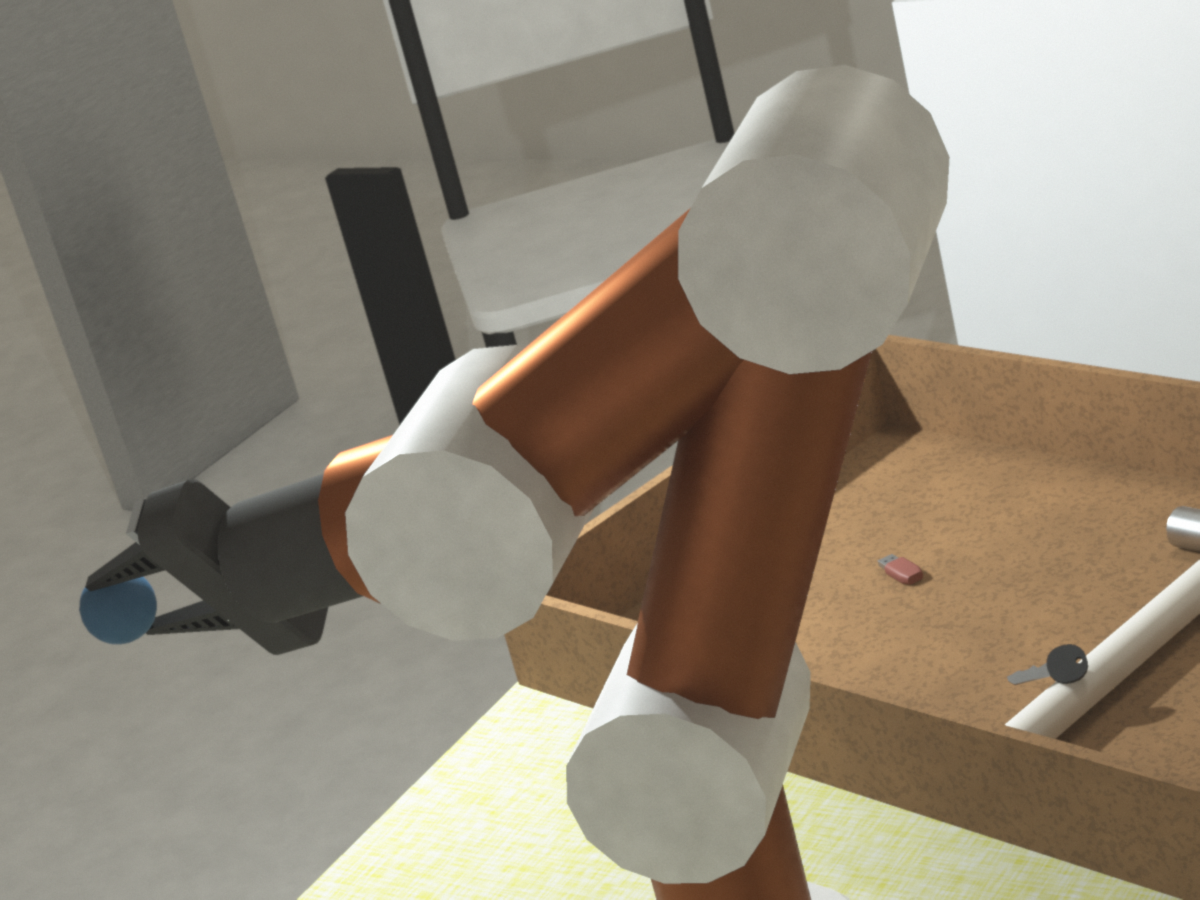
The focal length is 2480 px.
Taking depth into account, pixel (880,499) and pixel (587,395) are seventy-one centimetres apart.
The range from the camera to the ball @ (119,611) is one hundred twenty-seven centimetres.
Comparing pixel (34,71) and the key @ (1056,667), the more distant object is pixel (34,71).
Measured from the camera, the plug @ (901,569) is one hundred sixty-six centimetres away.
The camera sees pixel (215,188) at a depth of three hundred ninety-eight centimetres.
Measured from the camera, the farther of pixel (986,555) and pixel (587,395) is pixel (986,555).
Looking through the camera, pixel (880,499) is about one hundred seventy-seven centimetres away.
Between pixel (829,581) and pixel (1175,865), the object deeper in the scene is pixel (829,581).
